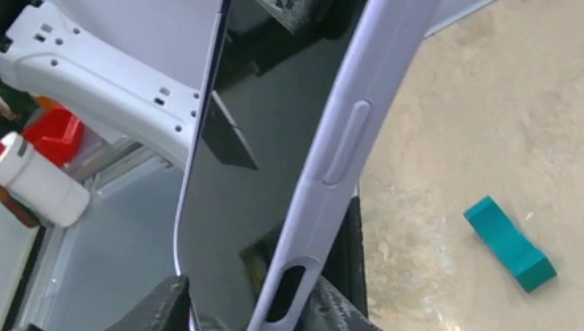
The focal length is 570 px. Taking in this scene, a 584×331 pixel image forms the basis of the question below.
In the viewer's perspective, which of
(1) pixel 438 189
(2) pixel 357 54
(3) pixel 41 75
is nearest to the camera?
(2) pixel 357 54

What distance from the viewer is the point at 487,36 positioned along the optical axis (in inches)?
24.16

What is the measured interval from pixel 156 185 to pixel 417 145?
421 millimetres

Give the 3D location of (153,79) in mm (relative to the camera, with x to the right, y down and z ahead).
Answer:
(-112, -68, 461)

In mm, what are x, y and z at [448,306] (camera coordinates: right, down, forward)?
(119, 108, 440)

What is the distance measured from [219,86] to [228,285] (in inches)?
2.24

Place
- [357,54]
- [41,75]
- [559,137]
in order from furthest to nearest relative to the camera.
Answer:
[559,137], [41,75], [357,54]

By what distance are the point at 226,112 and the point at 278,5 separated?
0.172ft

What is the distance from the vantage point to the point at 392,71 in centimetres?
10.2

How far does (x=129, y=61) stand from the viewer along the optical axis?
0.460 m

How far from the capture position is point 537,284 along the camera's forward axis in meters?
0.406

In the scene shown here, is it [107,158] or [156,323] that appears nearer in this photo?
[156,323]

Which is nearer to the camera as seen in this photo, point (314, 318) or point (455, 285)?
point (314, 318)

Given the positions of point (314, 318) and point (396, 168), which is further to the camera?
point (396, 168)

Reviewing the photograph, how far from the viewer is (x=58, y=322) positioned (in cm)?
76.2

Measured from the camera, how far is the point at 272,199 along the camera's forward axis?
0.425ft

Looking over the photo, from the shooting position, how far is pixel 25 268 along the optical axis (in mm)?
2850

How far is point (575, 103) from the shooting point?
0.492m

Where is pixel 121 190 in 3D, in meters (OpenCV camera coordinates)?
(-0.272, 0.040, 0.894)

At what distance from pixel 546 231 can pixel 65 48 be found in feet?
1.282

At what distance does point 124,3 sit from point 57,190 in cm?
34.0

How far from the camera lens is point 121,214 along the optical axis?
2.775 feet

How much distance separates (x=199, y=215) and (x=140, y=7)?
0.603m
